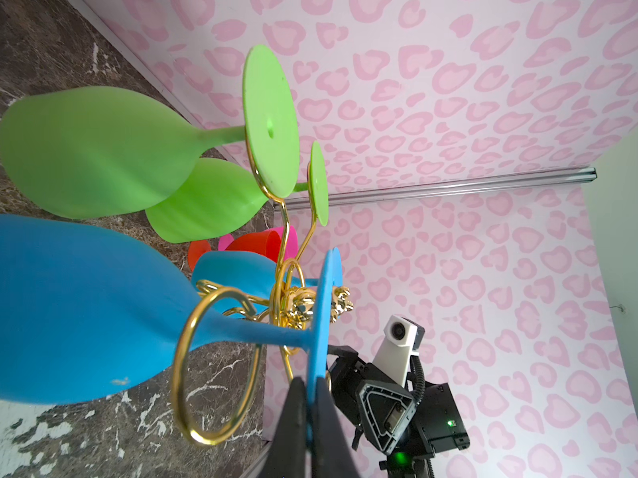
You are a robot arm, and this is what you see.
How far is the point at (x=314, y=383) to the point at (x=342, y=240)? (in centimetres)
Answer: ~85.8 cm
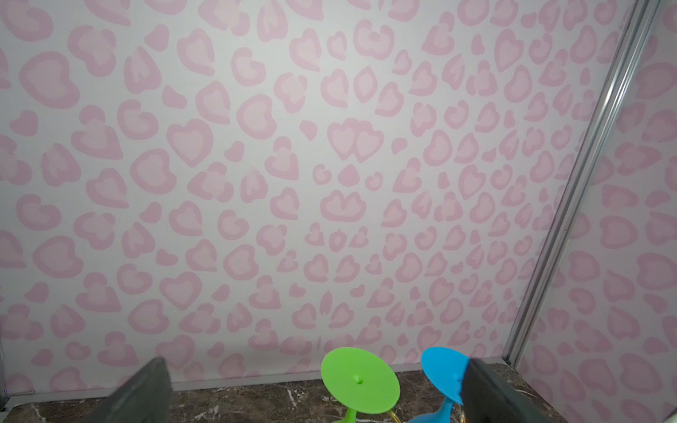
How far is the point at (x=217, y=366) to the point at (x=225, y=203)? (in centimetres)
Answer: ~33.7 cm
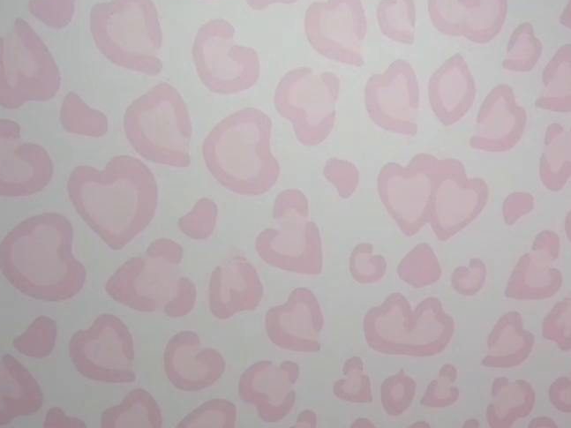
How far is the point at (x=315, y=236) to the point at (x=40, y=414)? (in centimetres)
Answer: ~30.0 cm
